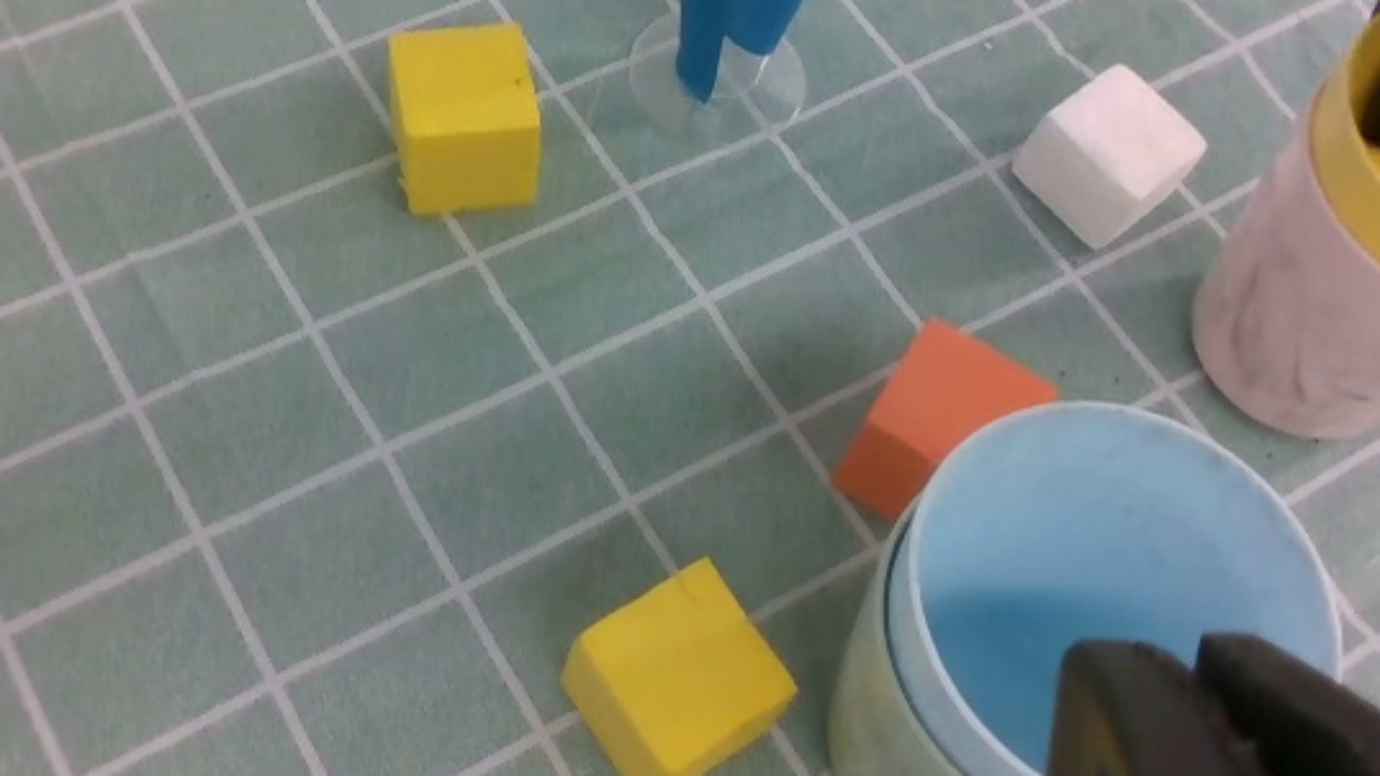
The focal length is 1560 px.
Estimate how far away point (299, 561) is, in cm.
39.6
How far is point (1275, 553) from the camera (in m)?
0.290
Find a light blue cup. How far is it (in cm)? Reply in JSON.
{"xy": [1080, 520], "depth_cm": 31.3}
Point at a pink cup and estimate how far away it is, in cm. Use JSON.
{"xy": [1296, 317], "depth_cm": 40.1}
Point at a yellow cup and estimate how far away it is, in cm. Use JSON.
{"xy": [1360, 176], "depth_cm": 36.3}
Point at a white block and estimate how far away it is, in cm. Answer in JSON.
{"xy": [1108, 155], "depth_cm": 45.5}
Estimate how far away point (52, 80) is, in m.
0.471
